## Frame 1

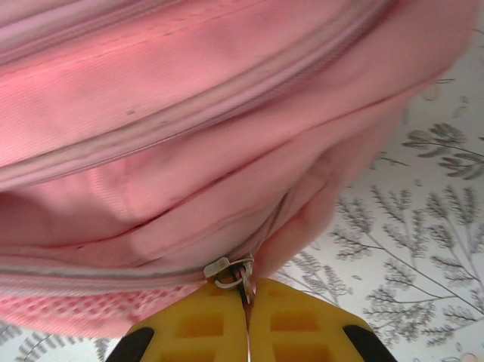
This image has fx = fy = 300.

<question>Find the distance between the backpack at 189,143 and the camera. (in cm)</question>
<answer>roughly 10 centimetres</answer>
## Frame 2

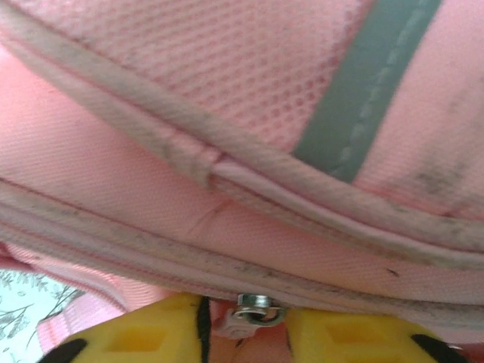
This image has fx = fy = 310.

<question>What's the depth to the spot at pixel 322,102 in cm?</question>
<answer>roughly 5 centimetres</answer>
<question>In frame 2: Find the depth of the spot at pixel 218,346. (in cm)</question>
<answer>roughly 10 centimetres</answer>
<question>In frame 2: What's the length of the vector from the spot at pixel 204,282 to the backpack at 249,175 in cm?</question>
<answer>roughly 3 centimetres</answer>
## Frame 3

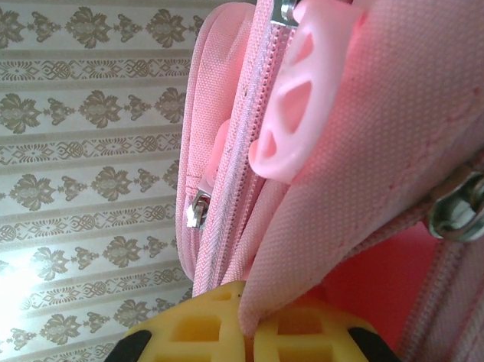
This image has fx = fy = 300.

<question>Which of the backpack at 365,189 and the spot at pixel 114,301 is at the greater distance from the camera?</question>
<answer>the spot at pixel 114,301</answer>
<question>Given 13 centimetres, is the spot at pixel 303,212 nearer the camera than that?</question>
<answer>yes</answer>
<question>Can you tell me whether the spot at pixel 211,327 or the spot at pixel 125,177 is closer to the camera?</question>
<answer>the spot at pixel 211,327</answer>
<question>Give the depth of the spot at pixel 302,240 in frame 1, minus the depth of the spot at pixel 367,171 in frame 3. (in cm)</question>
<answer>8 centimetres</answer>
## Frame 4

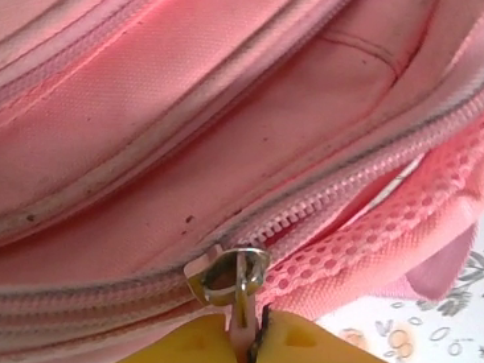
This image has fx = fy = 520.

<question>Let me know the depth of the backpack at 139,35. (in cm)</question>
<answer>roughly 13 centimetres</answer>
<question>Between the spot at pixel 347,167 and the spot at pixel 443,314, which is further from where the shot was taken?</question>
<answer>the spot at pixel 443,314</answer>
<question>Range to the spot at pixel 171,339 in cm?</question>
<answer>roughly 8 centimetres</answer>
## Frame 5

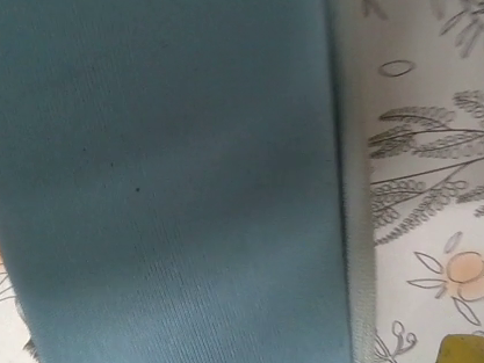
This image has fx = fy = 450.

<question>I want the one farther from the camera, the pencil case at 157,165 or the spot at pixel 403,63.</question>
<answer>the spot at pixel 403,63</answer>
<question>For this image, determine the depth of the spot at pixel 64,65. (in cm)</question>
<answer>roughly 8 centimetres</answer>
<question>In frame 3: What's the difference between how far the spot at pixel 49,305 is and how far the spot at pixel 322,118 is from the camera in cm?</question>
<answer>roughly 52 centimetres</answer>
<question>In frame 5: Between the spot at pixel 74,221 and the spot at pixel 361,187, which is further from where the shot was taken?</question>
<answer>the spot at pixel 361,187</answer>
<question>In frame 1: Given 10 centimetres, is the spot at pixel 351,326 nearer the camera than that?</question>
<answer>yes</answer>
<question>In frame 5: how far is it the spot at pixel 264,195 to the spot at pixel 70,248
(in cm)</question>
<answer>roughly 4 centimetres</answer>
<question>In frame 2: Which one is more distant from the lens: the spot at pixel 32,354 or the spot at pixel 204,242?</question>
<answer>the spot at pixel 32,354</answer>
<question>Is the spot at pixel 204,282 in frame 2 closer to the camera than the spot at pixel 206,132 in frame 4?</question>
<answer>yes</answer>
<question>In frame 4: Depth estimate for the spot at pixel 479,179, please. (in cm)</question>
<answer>roughly 12 centimetres</answer>
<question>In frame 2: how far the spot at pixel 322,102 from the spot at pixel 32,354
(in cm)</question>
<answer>roughly 24 centimetres</answer>
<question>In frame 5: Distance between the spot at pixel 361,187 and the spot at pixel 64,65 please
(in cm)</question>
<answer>roughly 8 centimetres</answer>
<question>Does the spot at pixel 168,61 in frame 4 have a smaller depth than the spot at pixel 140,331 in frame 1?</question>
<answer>no</answer>
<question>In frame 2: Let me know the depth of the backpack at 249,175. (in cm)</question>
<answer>roughly 5 centimetres</answer>
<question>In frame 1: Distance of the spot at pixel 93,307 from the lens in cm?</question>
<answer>roughly 10 centimetres</answer>
